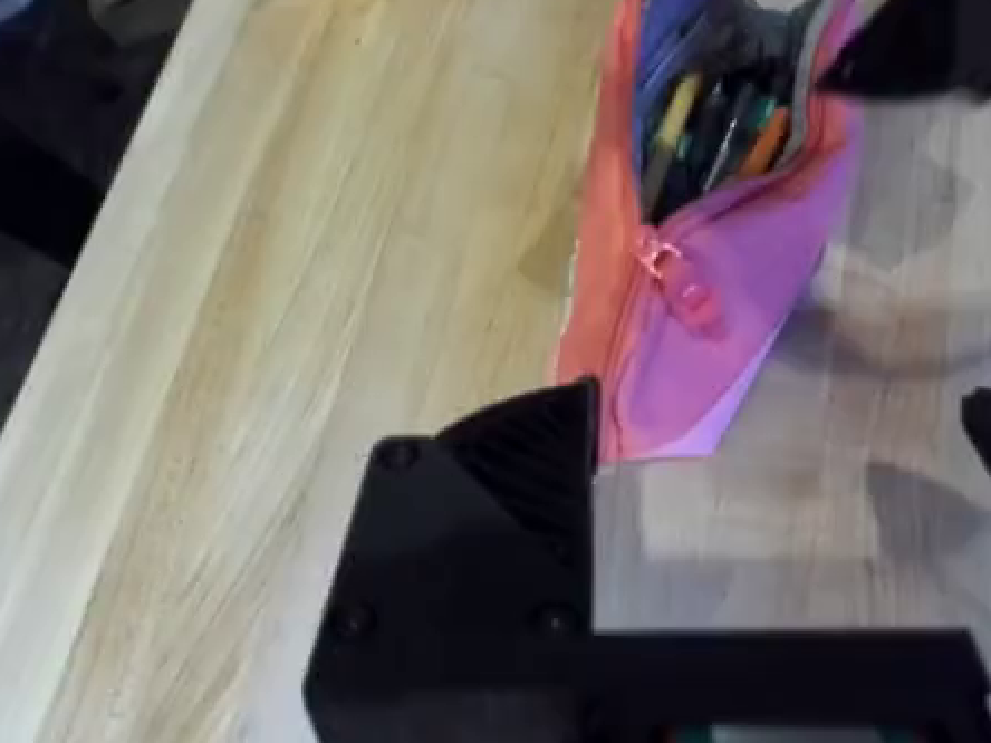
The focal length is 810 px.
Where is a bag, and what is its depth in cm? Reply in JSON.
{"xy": [690, 282], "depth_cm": 30.1}
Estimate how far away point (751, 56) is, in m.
0.392
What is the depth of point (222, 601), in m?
0.369
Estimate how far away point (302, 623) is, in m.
0.359
